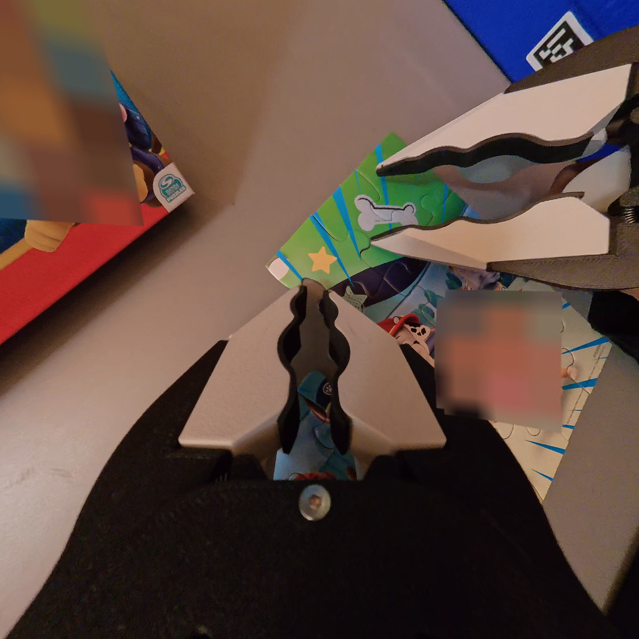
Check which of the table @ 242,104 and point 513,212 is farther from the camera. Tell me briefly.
That would be point 513,212.
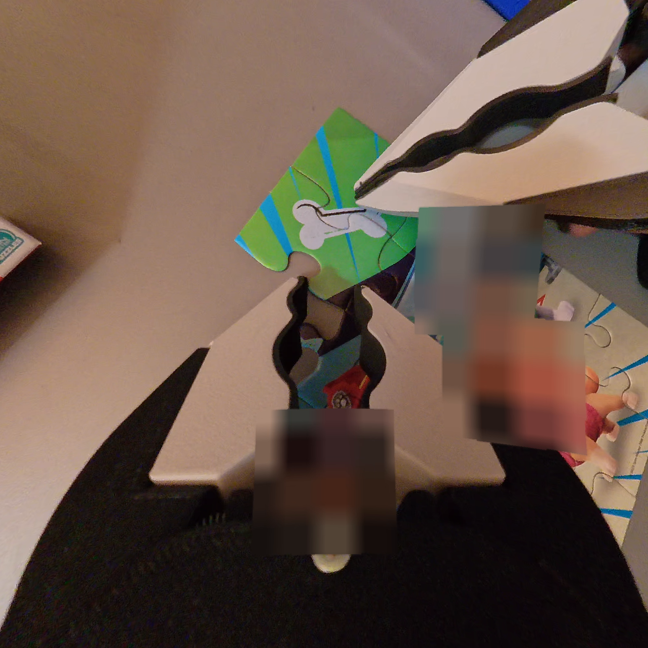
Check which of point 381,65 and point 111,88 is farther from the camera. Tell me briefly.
That would be point 381,65.
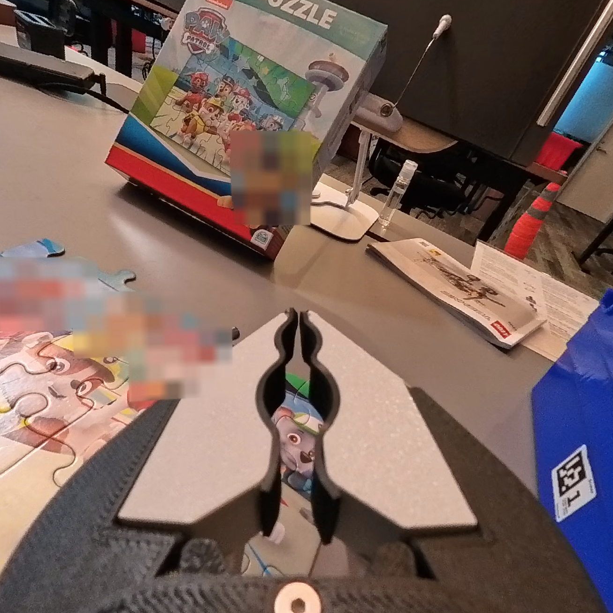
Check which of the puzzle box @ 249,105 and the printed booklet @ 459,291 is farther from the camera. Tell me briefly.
That would be the printed booklet.
